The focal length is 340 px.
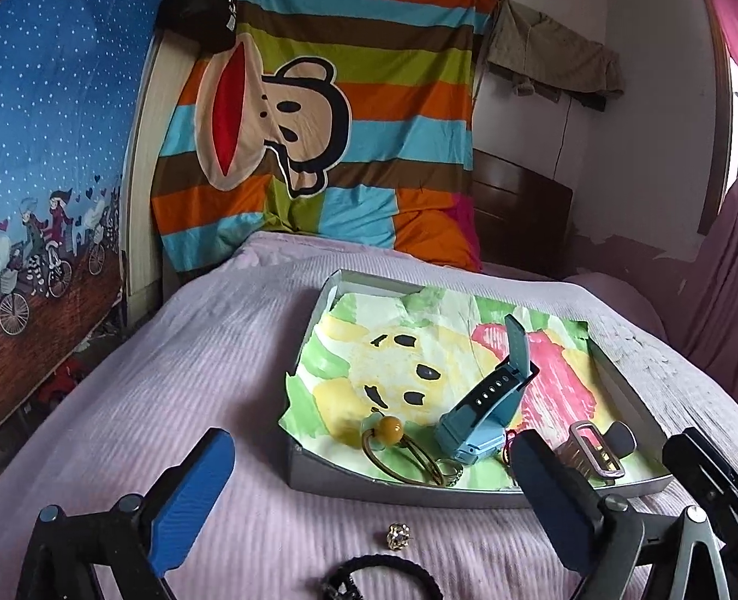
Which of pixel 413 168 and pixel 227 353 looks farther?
pixel 413 168

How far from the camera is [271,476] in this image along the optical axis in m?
0.152

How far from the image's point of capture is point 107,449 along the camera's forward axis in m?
0.118

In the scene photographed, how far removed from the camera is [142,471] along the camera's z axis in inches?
4.47

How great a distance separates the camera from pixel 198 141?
1.023 meters

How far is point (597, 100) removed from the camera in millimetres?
1298

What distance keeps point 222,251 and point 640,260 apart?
1.623m

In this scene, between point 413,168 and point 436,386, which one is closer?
point 436,386

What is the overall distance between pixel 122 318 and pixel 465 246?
1.316 m

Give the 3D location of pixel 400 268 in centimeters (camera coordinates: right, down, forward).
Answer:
(4.3, -4.3, 45.7)

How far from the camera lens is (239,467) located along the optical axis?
0.144 m

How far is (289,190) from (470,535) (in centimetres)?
122.8

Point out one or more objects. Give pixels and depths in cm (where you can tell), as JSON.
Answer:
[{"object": "silver ring", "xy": [451, 477]}, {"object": "amber bead", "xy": [392, 427], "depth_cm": 18.9}, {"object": "pink bedspread", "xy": [188, 394], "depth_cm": 17.3}, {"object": "gold earring", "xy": [398, 536], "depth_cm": 13.7}, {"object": "pink curtain", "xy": [733, 284]}, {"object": "blue patterned wall cloth", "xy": [24, 203]}]

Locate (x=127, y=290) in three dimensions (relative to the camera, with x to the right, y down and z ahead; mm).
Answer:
(-893, -60, 1014)

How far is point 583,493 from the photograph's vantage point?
6.2 cm

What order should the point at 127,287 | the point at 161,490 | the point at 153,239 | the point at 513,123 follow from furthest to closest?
the point at 513,123, the point at 153,239, the point at 127,287, the point at 161,490

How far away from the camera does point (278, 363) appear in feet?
0.751

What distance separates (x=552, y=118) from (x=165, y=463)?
77.96 inches
